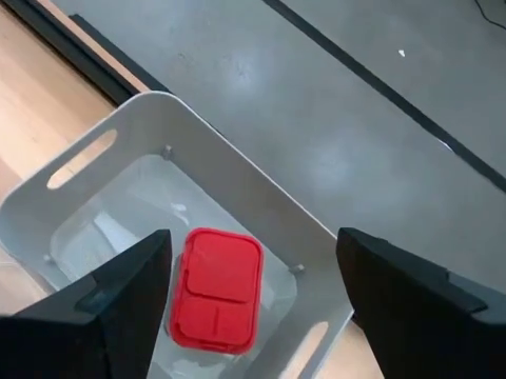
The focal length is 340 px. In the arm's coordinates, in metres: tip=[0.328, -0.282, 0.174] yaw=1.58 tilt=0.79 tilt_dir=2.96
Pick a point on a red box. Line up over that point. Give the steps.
Red box: pixel (218, 288)
Where the gripper would land: (207, 287)
Error right in the image ≈ 0.006 m
Error up in the image ≈ 0.000 m
Image right, in the arm's axes = (cos(yaw), sin(yaw)) = (cos(1.58), sin(1.58)) = (-0.009, 1.000)
Image up, in the arm's axes = (-sin(yaw), cos(yaw)) = (-1.000, -0.009)
Move = error right × image right + error up × image up = 0.006 × (-0.009, 1.000) + 0.000 × (-1.000, -0.009) = (0.000, 0.006) m
New position = tip + move = (0.328, -0.282) + (0.000, 0.006) = (0.328, -0.276) m
Length of the move = √(0.000² + 0.006²) = 0.006 m
Lined up to begin with (within 0.02 m)? 0.006 < 0.02, so yes
